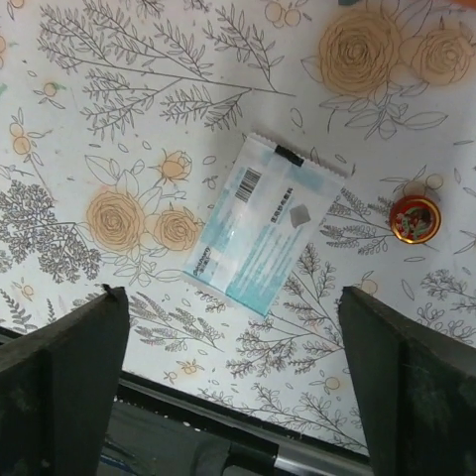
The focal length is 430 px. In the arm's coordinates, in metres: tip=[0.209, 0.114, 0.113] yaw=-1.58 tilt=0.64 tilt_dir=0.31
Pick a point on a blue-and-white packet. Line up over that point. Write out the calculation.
Blue-and-white packet: at (280, 192)
Where the gripper would land: (278, 225)
Gap right in the image ≈ 0.001 m
Gap up in the image ≈ 0.019 m
Image right, in the arm's axes = (cos(yaw), sin(yaw)) = (cos(-1.58), sin(-1.58)) = (-0.009, -1.000)
Image up, in the arm's axes = (-sin(yaw), cos(yaw)) = (1.000, -0.009)
Move = gap right · image right + gap up · image up = 0.001 · (-0.009, -1.000) + 0.019 · (1.000, -0.009) = (0.019, -0.001) m
Target = tip + move = (0.209, 0.114) + (0.019, -0.001) = (0.228, 0.113) m
Distance to move = √(0.019² + (-0.001)²) = 0.019 m
Lined up to begin with (within 0.02 m)? 0.019 < 0.02, so yes
